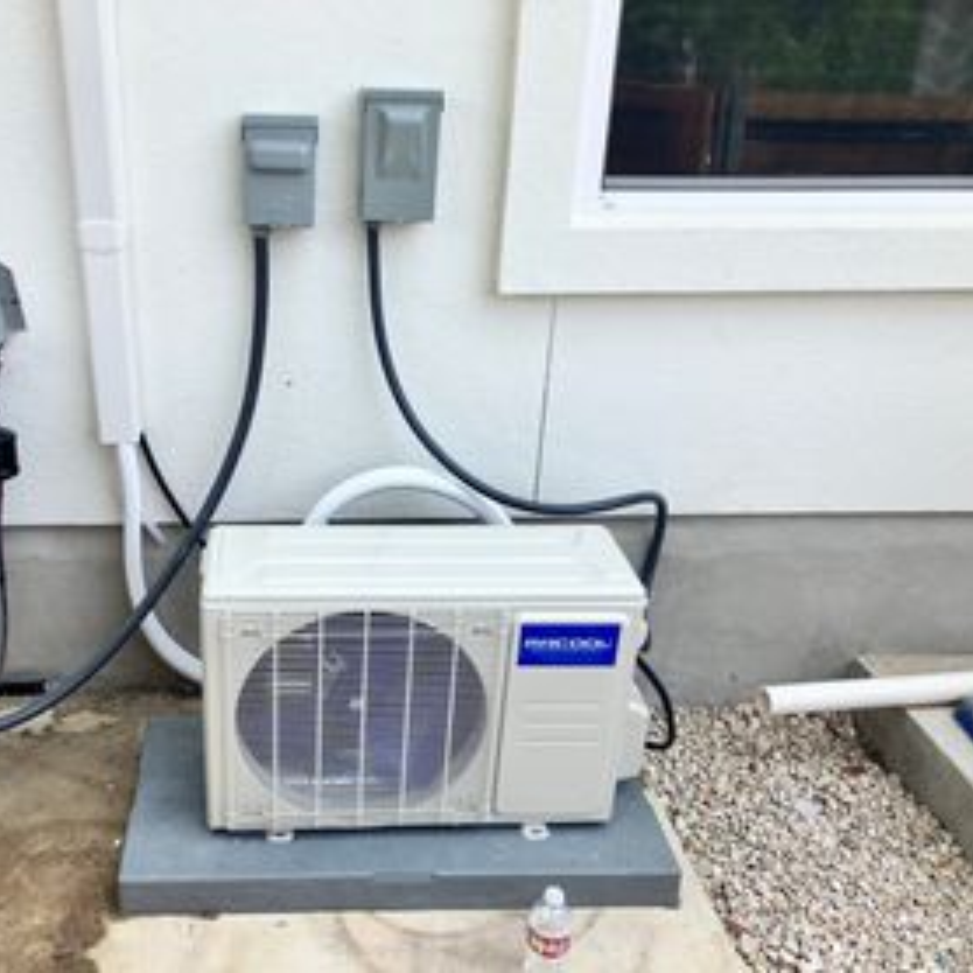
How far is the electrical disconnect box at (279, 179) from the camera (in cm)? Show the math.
Endpoints: (278, 114), (278, 229)
Real span ~ 20.0 cm
Span in pixels = 229 - 114 = 115 px
Focal length ~ 1050 px
Distance from the camera = focal length * real span / span in pixels = 1050 * 20.0 / 115 = 182.6 cm
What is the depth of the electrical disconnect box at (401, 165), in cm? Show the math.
Endpoints: (401, 89), (400, 225)
Real span ~ 23.5 cm
Span in pixels = sqrt((401 - 400)**2 + (225 - 89)**2) = 136 px
Distance from the camera = focal length * real span / span in pixels = 1050 * 23.5 / 136 = 181.4 cm
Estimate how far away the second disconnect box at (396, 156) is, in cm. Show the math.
Endpoints: (401, 89), (400, 225)
Real span ~ 23.5 cm
Span in pixels = sqrt((401 - 400)**2 + (225 - 89)**2) = 136 px
Distance from the camera = focal length * real span / span in pixels = 1050 * 23.5 / 136 = 181.4 cm
